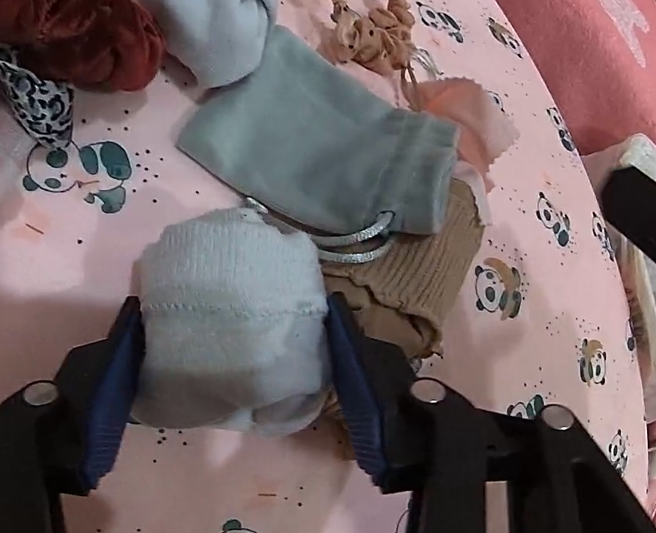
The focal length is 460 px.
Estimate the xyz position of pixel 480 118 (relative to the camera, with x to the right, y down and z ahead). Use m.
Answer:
(0.062, -0.055, 0.167)

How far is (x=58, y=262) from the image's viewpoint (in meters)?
0.11

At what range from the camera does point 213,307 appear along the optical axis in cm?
9.7

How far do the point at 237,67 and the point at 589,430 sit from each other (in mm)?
264

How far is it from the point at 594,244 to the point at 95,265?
287 millimetres

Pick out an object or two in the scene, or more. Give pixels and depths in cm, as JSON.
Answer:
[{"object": "scrunchie", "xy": [48, 7], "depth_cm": 8.4}]

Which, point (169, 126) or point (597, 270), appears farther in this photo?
point (597, 270)

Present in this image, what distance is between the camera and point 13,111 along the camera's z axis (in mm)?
97

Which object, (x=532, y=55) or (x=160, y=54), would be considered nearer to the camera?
(x=160, y=54)

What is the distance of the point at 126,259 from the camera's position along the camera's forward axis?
12.5 cm

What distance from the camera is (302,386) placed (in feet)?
0.34

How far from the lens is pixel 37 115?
0.316 feet

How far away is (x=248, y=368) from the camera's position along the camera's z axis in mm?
98

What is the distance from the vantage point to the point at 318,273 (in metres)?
0.12

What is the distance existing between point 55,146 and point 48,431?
0.08 meters

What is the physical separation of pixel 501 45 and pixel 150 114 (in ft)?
0.82

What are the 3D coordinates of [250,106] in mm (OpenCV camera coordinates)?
(-27, -56, 151)

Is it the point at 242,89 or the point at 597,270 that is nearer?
the point at 242,89
